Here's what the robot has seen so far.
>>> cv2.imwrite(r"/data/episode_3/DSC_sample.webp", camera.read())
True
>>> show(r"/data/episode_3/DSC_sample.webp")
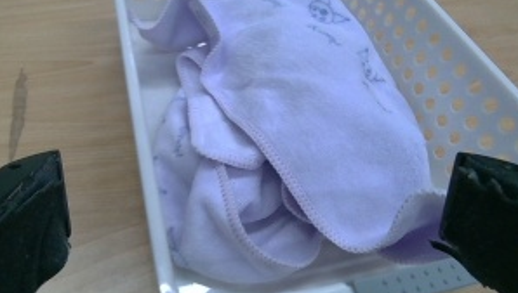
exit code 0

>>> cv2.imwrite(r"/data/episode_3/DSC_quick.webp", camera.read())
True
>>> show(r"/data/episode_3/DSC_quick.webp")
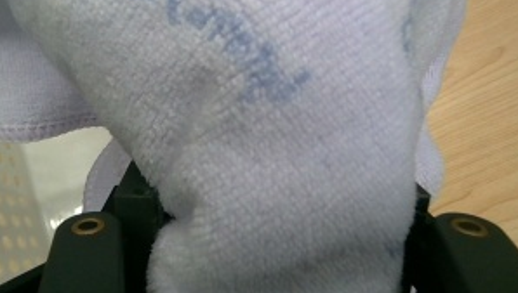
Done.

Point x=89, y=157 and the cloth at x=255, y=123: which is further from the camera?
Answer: Point x=89, y=157
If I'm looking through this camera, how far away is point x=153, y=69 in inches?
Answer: 2.7 inches
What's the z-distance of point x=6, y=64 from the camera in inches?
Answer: 3.7 inches
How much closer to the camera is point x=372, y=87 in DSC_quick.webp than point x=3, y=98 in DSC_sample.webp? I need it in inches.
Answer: 7.1 inches
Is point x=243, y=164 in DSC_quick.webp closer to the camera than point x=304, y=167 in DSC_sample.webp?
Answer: Yes
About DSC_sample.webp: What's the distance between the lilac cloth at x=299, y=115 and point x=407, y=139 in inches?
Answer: 2.4 inches
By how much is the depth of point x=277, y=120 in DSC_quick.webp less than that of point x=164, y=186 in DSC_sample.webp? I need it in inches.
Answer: 5.9 inches
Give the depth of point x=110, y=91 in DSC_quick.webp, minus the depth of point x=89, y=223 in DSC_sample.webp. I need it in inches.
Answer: -5.4 inches
